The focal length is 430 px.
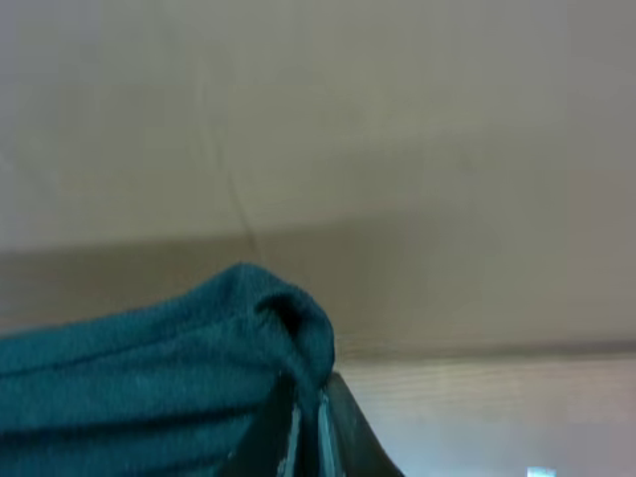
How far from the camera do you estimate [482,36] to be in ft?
0.776

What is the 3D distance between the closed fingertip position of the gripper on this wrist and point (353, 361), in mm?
479

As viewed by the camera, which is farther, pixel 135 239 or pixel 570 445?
pixel 570 445

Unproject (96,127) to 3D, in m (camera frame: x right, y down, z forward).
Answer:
(-0.150, -0.075, 0.285)

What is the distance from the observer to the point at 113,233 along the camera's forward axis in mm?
379

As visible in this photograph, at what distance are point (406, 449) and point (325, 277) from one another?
0.220 m

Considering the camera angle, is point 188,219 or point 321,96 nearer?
point 321,96

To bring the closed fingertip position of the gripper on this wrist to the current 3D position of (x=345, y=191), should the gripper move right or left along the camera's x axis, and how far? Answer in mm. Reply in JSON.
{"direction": "right", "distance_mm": 23}

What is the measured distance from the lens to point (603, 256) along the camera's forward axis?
0.408 m

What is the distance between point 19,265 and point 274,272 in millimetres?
257

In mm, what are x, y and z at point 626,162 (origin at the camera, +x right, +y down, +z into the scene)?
(223, -55, 313)

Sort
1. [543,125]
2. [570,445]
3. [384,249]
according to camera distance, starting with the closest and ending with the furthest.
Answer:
[543,125] → [384,249] → [570,445]

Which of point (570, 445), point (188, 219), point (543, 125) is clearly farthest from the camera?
point (570, 445)

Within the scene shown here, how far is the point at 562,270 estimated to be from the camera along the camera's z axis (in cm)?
42.9

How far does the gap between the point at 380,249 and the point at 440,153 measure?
12.1cm

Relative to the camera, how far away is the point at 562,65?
251 mm

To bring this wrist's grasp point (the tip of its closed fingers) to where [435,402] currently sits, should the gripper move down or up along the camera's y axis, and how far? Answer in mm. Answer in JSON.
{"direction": "down", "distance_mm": 157}

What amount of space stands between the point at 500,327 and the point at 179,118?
44.2cm

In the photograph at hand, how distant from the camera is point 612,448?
44.9cm

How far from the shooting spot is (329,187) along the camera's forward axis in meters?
0.332

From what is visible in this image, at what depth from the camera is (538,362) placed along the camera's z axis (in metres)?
0.517

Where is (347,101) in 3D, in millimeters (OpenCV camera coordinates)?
(19, -86, 270)

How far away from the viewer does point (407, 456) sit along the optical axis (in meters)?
0.475

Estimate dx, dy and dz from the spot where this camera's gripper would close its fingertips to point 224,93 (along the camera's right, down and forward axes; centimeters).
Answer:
(-5.6, -12.4, 17.0)

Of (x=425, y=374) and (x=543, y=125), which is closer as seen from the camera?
(x=543, y=125)

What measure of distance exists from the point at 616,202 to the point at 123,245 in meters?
0.423

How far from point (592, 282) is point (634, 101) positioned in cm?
23.7
